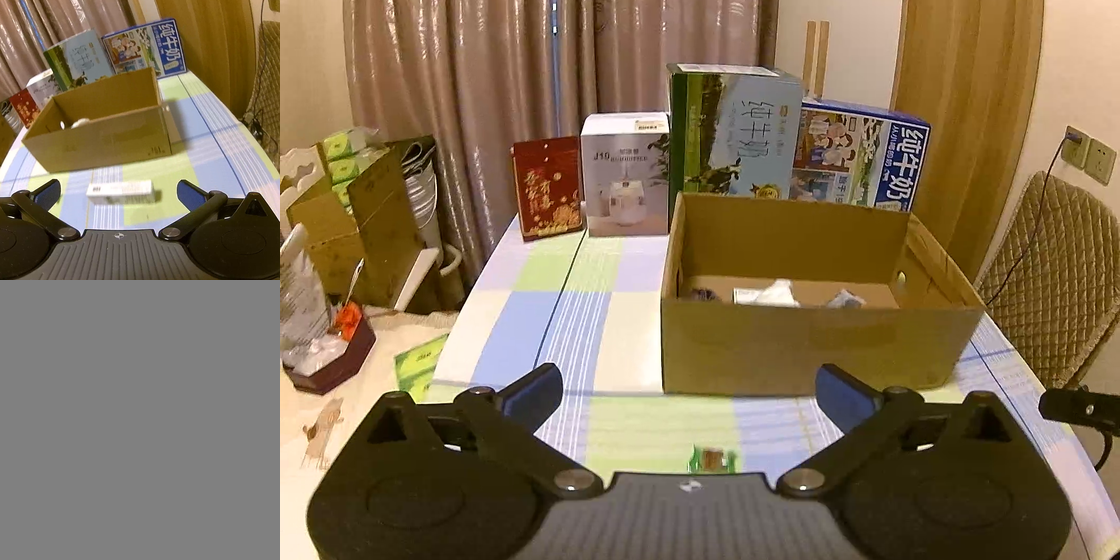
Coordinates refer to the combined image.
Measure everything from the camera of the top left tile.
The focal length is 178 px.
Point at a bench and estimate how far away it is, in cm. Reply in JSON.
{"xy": [209, 150], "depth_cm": 34.5}
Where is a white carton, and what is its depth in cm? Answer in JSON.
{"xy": [120, 191], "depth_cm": 30.5}
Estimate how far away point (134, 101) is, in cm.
52.5
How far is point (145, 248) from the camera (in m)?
0.049
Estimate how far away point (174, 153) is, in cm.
37.5
